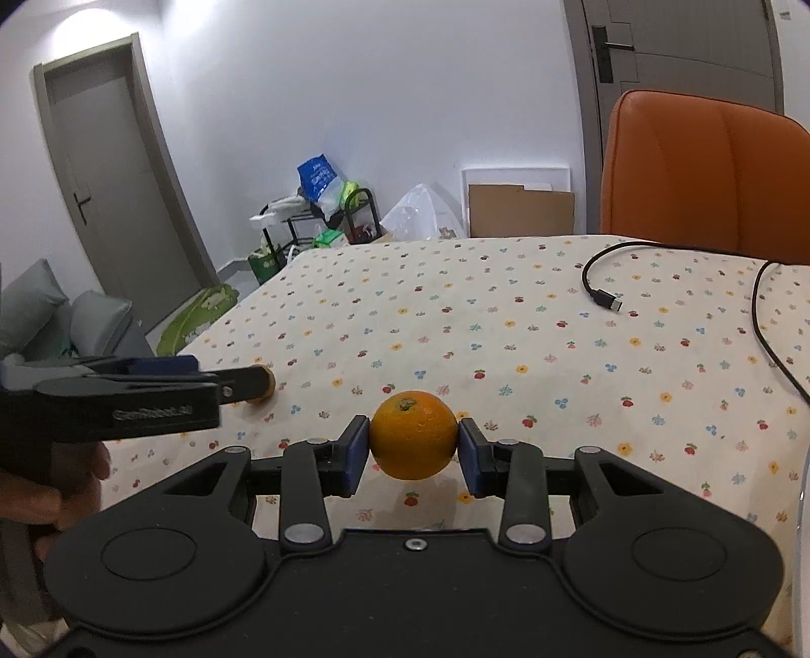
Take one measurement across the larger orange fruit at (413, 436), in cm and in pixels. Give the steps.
Physical size ≈ 3.2 cm
Endpoints: (413, 391), (413, 480)
Apparent size = 480 − 391 = 89 px
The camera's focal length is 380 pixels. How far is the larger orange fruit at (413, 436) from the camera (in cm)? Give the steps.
Depth = focal length × physical size / apparent size = 380 × 3.2 / 89 = 13.7 cm
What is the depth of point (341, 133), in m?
1.623
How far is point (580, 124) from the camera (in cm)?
119.1
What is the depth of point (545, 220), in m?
1.414
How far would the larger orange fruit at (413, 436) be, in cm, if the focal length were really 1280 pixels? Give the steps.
Depth = focal length × physical size / apparent size = 1280 × 3.2 / 89 = 46.0 cm
